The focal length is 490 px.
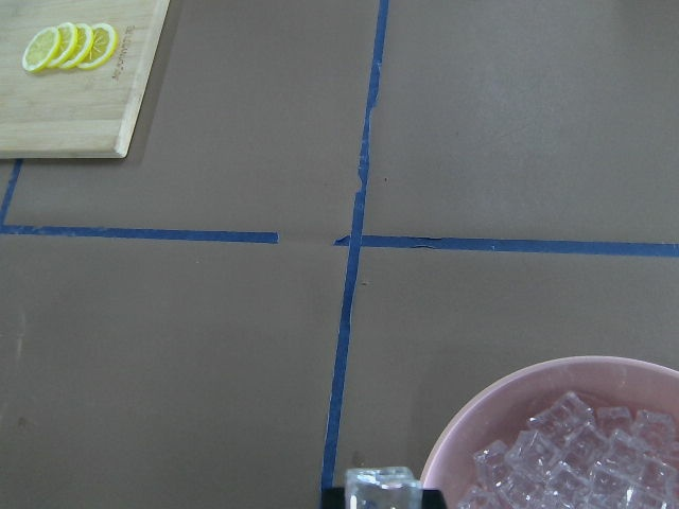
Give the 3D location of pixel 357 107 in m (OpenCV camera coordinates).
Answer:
(0.015, -0.138, 0.466)

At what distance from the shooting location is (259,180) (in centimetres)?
46.8

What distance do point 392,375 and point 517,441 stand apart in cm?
10.4

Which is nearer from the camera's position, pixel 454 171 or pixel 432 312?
pixel 432 312

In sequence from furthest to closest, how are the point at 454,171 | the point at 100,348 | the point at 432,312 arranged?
the point at 100,348 > the point at 454,171 > the point at 432,312

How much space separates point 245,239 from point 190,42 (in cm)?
25.1

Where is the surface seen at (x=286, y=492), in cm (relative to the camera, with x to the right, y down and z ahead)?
(-4.2, 18.5, 37.9)

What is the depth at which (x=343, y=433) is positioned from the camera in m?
0.38

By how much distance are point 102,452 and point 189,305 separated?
0.14m

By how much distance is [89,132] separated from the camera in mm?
518

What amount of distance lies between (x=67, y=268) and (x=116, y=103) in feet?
0.59

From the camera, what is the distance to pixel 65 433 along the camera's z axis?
439 mm

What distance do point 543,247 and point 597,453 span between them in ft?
0.51

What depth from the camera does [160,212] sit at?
0.48 m

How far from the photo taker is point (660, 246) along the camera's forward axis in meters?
0.37

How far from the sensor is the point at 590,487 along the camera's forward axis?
29.1cm

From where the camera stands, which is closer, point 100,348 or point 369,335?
point 369,335

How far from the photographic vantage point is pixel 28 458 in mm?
440

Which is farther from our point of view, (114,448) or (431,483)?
(114,448)

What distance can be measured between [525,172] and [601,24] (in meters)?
0.16

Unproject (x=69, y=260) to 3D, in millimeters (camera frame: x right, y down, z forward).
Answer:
(-273, 7, 494)

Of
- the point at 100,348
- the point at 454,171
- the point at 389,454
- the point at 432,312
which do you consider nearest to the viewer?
the point at 389,454

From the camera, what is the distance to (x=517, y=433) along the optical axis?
318 mm
